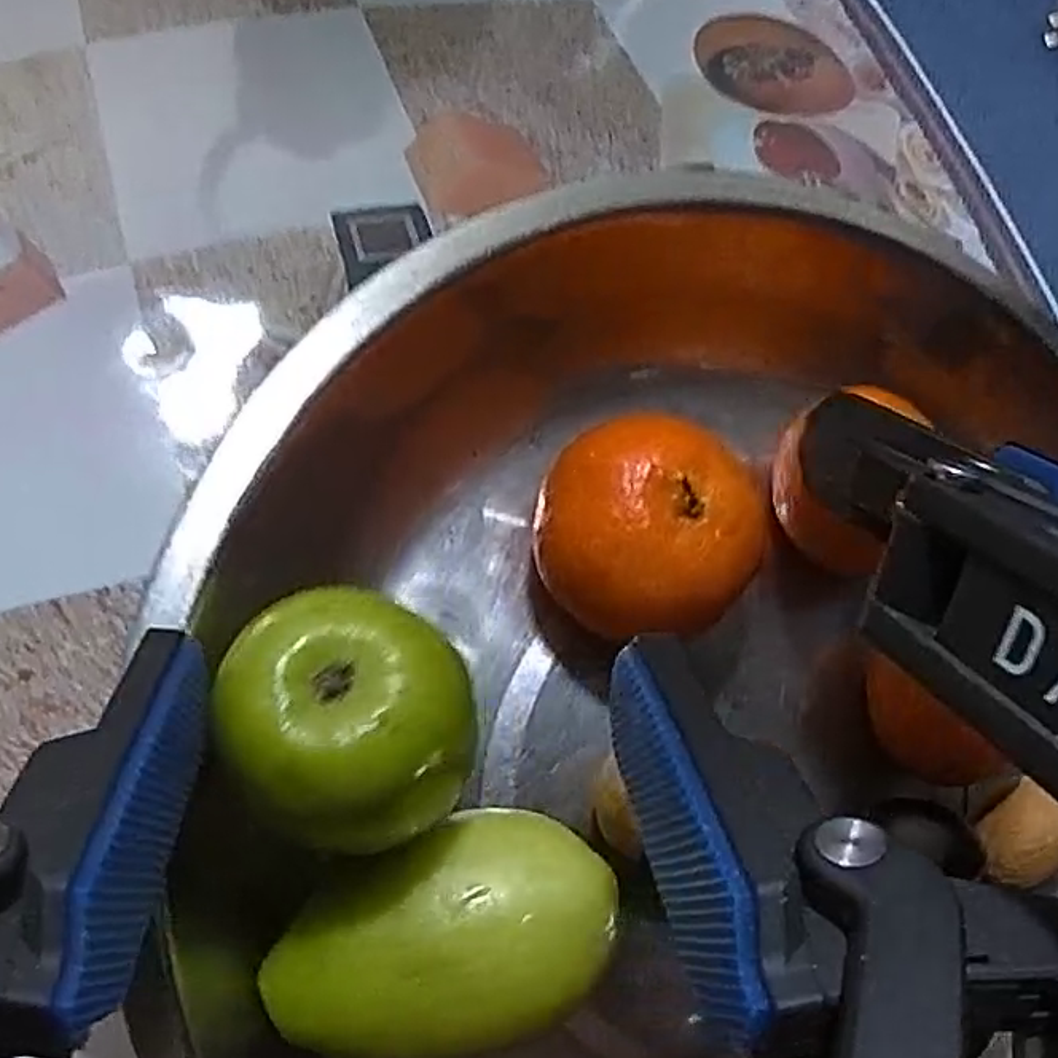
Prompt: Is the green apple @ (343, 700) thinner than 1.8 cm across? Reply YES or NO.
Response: NO

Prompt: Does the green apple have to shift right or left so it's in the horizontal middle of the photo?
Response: right

